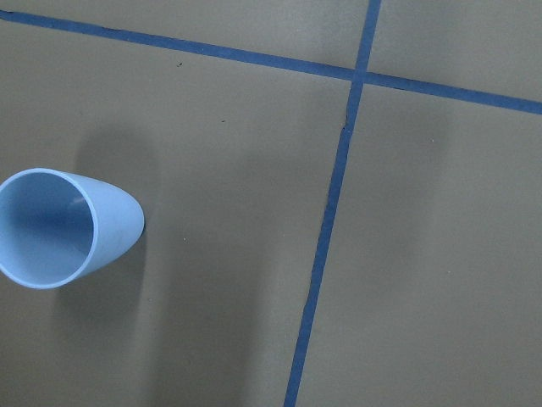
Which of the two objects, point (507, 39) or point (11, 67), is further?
point (11, 67)

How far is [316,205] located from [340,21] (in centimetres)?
16.1

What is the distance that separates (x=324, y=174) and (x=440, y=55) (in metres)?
0.14

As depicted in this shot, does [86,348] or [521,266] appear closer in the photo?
[521,266]

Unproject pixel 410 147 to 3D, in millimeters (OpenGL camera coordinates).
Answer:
(119, 47, -336)

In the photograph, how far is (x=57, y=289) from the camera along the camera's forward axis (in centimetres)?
36.3

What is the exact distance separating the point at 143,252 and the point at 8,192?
0.395 ft

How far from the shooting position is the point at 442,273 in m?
0.34

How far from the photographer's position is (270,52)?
1.134 ft

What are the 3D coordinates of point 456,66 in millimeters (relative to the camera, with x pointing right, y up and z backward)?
(157, 115, -333)

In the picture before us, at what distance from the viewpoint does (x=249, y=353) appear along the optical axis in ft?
1.15

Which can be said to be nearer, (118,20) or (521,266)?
(521,266)

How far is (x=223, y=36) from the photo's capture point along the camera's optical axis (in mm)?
349

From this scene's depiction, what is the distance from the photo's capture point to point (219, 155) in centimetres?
35.0

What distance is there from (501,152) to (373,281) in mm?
153

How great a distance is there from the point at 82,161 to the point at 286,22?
223mm

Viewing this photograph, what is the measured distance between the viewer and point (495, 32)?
330 mm

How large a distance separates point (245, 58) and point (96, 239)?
0.656 feet

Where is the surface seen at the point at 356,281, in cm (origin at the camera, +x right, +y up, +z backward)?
(7.4, -6.9, -34.1)

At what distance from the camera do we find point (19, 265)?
0.881 feet

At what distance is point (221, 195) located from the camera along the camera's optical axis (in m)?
0.35
